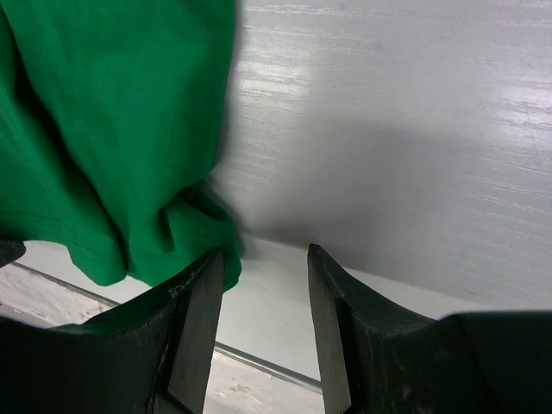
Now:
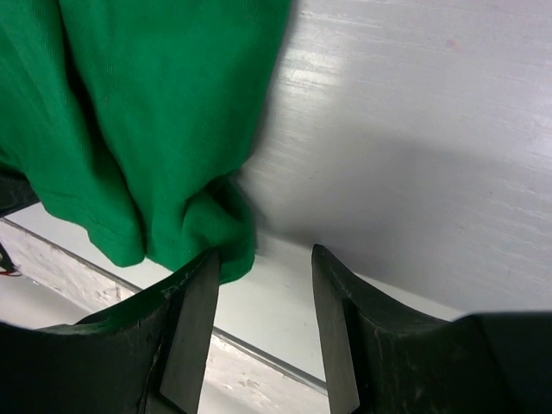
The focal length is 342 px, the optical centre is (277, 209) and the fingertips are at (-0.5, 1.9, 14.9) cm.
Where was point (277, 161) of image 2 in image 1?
[242, 169]
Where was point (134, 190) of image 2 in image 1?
[108, 207]
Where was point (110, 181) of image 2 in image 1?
[85, 201]
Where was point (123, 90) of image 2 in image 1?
[85, 112]
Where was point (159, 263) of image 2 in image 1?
[141, 279]
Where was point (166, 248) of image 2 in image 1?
[146, 263]
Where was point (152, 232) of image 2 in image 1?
[130, 248]
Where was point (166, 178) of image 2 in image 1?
[136, 193]
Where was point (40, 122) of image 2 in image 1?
[9, 150]
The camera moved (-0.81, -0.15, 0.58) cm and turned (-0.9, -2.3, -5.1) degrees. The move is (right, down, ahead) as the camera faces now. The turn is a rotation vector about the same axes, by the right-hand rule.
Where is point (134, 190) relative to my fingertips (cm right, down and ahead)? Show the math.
In image 1: (108, 207)
Lens distortion: small
Without the rotation = (108, 207) rotated by (0.9, 2.3, 5.1) degrees = (126, 188)
Parallax in x = 126 − 134 = -8 px, too small to triangulate
Depth ≈ 15.8 cm
Right of the camera = (x − centre x) × depth / focal length = (134 − 277) × 15.8 / 342 = -6.6 cm
Down from the camera = (y − centre y) × depth / focal length = (190 − 209) × 15.8 / 342 = -0.9 cm
Offset = (right, down, depth) − fingertips = (-6.6, -0.9, 15.8) − (-0.5, 1.9, 14.9) = (-6.1, -2.8, 0.9) cm
Between the fingers? no
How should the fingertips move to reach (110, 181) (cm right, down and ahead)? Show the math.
In image 1: (85, 201)
Lens distortion: small
Without the rotation = (85, 201) rotated by (0.9, 2.3, 5.1) degrees = (104, 180)
Parallax in x = 104 − 110 = -6 px, too small to triangulate
Depth ≈ 15.8 cm
Right of the camera = (x − centre x) × depth / focal length = (110 − 277) × 15.8 / 342 = -7.7 cm
Down from the camera = (y − centre y) × depth / focal length = (181 − 209) × 15.8 / 342 = -1.3 cm
Offset = (right, down, depth) − fingertips = (-7.7, -1.3, 15.8) − (-0.5, 1.9, 14.9) = (-7.2, -3.2, 0.9) cm
Between the fingers? no
